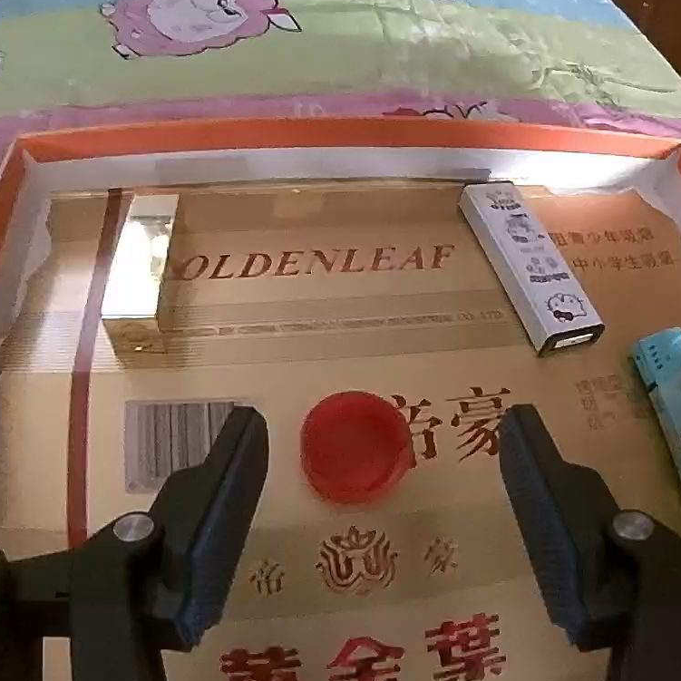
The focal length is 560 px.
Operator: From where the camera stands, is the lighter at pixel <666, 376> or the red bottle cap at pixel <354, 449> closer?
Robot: the red bottle cap
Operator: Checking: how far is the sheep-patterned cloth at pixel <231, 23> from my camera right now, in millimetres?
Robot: around 305 mm
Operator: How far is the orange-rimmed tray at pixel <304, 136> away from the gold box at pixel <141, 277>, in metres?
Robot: around 0.083 m
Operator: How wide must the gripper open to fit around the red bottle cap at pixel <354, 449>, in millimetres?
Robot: around 30 mm
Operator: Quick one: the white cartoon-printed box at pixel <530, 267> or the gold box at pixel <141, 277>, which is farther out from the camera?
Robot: the white cartoon-printed box
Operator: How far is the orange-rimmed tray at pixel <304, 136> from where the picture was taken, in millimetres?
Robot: around 205 mm
